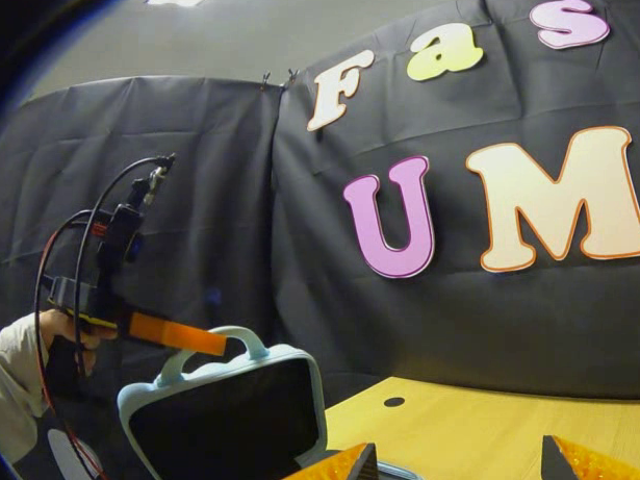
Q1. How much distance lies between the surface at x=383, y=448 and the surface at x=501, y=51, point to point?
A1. approx. 108.9 cm

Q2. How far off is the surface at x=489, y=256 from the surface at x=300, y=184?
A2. approx. 71.8 cm

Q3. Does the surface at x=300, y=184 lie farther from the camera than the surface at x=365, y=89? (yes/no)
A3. yes

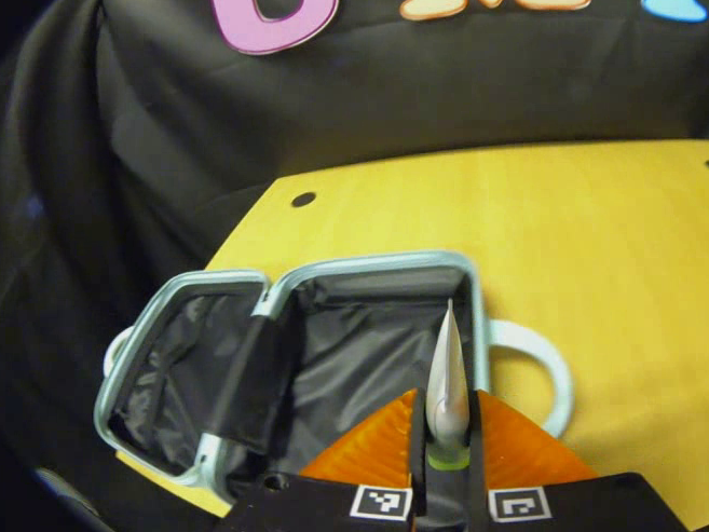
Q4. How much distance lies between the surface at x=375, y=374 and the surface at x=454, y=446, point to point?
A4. approx. 21.4 cm

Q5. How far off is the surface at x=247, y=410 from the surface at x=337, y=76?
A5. approx. 60.5 cm

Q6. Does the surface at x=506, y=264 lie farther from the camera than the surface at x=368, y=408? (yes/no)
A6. yes

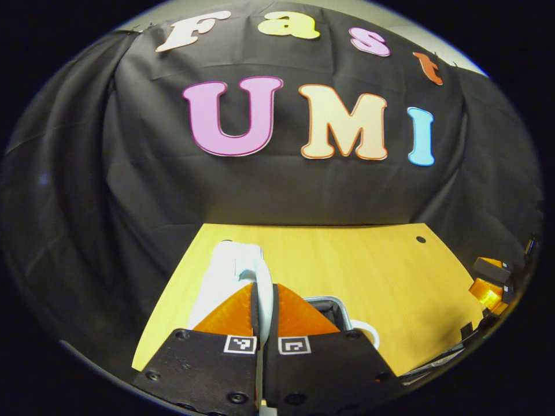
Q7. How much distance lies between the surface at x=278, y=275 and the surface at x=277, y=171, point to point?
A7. approx. 37.3 cm

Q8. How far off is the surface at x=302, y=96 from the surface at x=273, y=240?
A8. approx. 56.1 cm

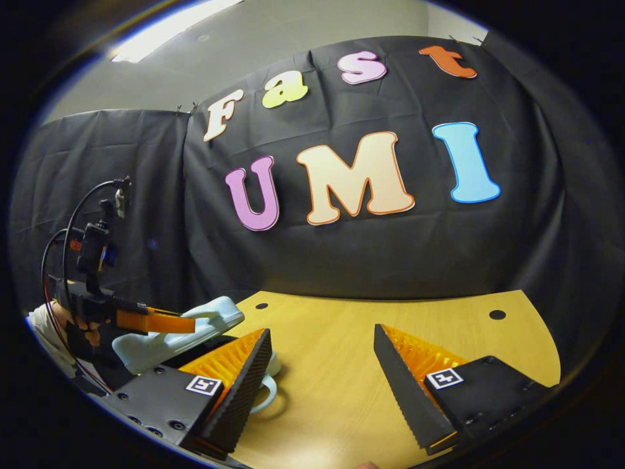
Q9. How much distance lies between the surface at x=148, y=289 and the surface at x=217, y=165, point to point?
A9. approx. 80.6 cm

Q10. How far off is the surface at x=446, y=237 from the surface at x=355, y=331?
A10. approx. 42.8 cm

